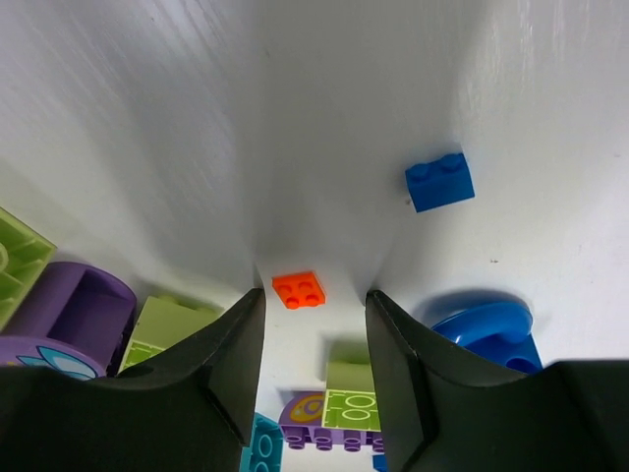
From the camera's view, to reach the blue brick at column 439, row 182, which way must the small orange lego at column 300, row 290 travel horizontally?
Answer: Right
Express, in the camera's frame, the shift needed to bring the lime green brick at column 27, row 253 to the location of the blue brick at column 439, row 182: left/right, up/down, forward/back.
Answer: 0.13 m right / 0.02 m up / 0.03 m back
Given a 0.038 m finger opening, is the small orange lego at column 300, row 290 too wide? Write 1 for yes and 0 for no.
Answer: 0
